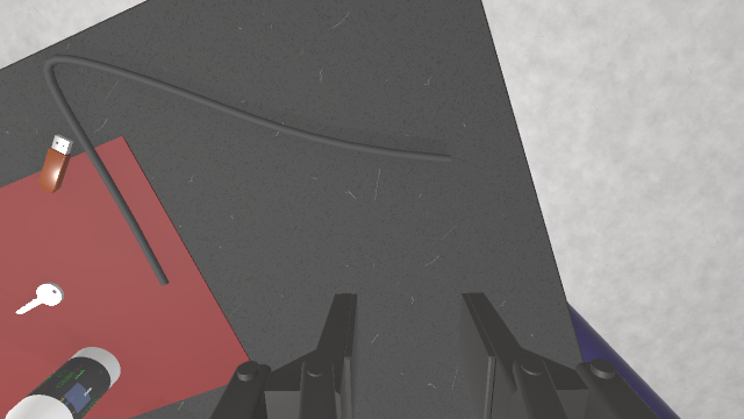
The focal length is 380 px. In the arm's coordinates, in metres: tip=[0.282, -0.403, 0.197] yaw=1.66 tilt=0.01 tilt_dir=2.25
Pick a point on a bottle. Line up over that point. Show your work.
Bottle: at (71, 388)
Going straight down, the gripper lands at: (384, 182)
Gap right in the image: about -0.272 m
Gap up in the image: about -0.166 m
Image right, in the arm's axes = (cos(yaw), sin(yaw)) = (cos(1.66), sin(1.66)) = (-0.089, 0.996)
Image up, in the arm's axes = (-sin(yaw), cos(yaw)) = (-0.996, -0.089)
Move = gap right * image right + gap up * image up = -0.272 * (-0.089, 0.996) + (-0.166) * (-0.996, -0.089) = (0.190, -0.256) m
Target = tip + move = (0.282, -0.403) + (0.190, -0.256) = (0.472, -0.659) m
Length of the move = sqrt(0.190^2 + (-0.256)^2) = 0.319 m
Lined up to begin with (within 0.02 m)? 0.319 >= 0.02, so no
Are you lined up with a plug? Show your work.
Plug: at (56, 164)
Going straight down, the gripper lands at: (384, 182)
Gap right in the image: about -0.273 m
Gap up in the image: about 0.020 m
Image right, in the arm's axes = (cos(yaw), sin(yaw)) = (cos(1.66), sin(1.66)) = (-0.089, 0.996)
Image up, in the arm's axes = (-sin(yaw), cos(yaw)) = (-0.996, -0.089)
Move = gap right * image right + gap up * image up = -0.273 * (-0.089, 0.996) + 0.020 * (-0.996, -0.089) = (0.004, -0.274) m
Target = tip + move = (0.282, -0.403) + (0.004, -0.274) = (0.286, -0.677) m
Length of the move = sqrt(0.004^2 + (-0.274)^2) = 0.274 m
Lined up (within 0.02 m)? 0.274 >= 0.02, so no
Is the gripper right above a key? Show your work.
Key: at (44, 297)
Going straight down, the gripper lands at: (384, 182)
Gap right in the image: about -0.318 m
Gap up in the image: about -0.104 m
Image right, in the arm's axes = (cos(yaw), sin(yaw)) = (cos(1.66), sin(1.66)) = (-0.089, 0.996)
Image up, in the arm's axes = (-sin(yaw), cos(yaw)) = (-0.996, -0.089)
Move = gap right * image right + gap up * image up = -0.318 * (-0.089, 0.996) + (-0.104) * (-0.996, -0.089) = (0.132, -0.307) m
Target = tip + move = (0.282, -0.403) + (0.132, -0.307) = (0.414, -0.710) m
Length of the move = sqrt(0.132^2 + (-0.307)^2) = 0.334 m
Lined up (within 0.02 m)? 0.334 >= 0.02, so no
